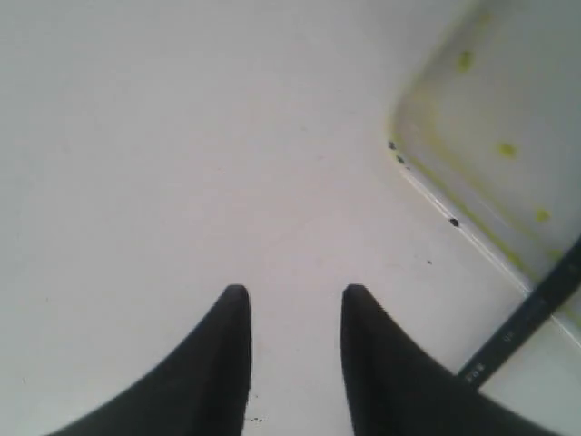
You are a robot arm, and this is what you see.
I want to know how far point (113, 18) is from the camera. It's 330 mm away.
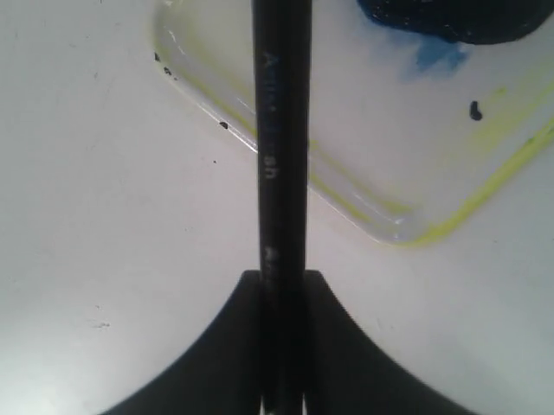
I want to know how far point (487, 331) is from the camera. It's 246 mm away.
